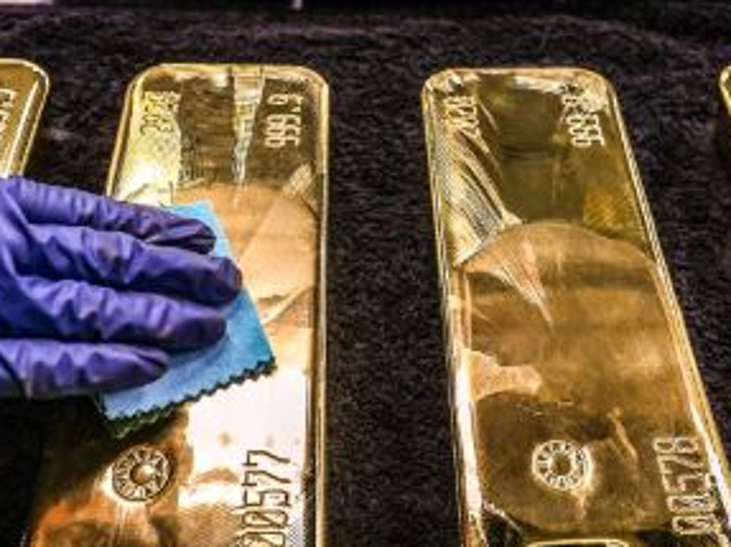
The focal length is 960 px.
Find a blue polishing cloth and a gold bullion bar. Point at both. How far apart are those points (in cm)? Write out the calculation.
Blue polishing cloth: pixel (202, 362), depth: about 31.4 cm
Gold bullion bar: pixel (197, 484), depth: about 29.5 cm
Offset in the image plane: about 3.5 cm
Depth offset = 31.4 - 29.5 = 1.9 cm
Distance = sqrt(offset in the image plane^2 + depth offset^2) = sqrt(3.5^2 + 1.9^2) = 4.0 cm
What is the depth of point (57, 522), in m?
0.287
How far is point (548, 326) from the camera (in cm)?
33.0
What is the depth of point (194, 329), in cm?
31.0
